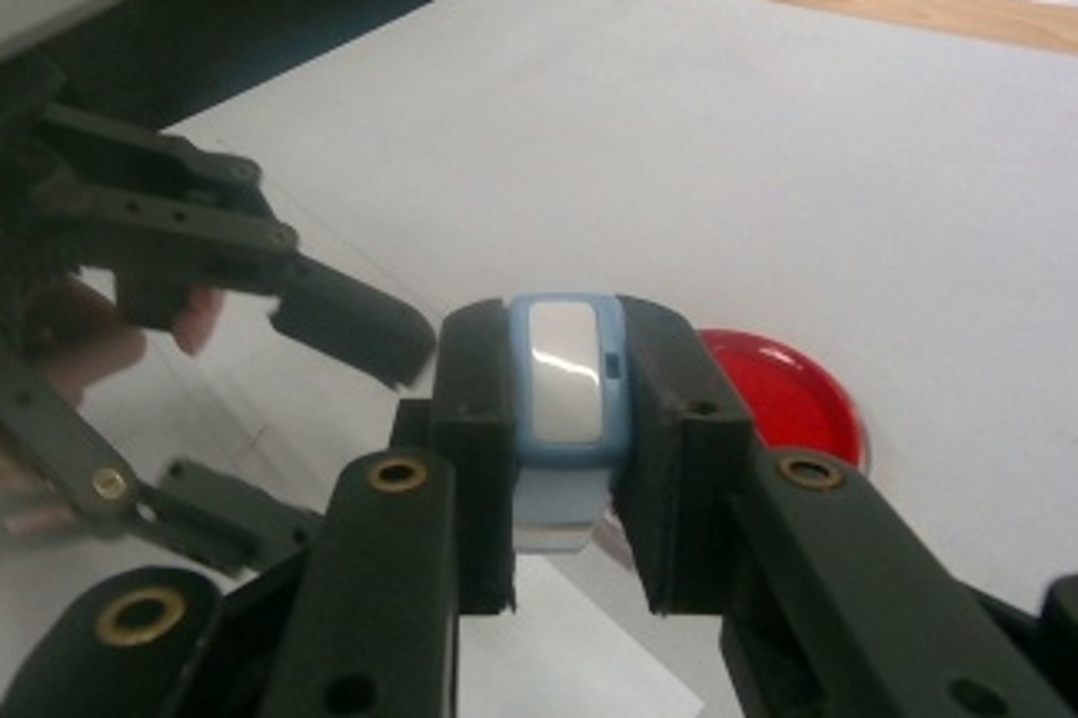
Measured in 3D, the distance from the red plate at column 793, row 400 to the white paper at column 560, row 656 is 10cm.
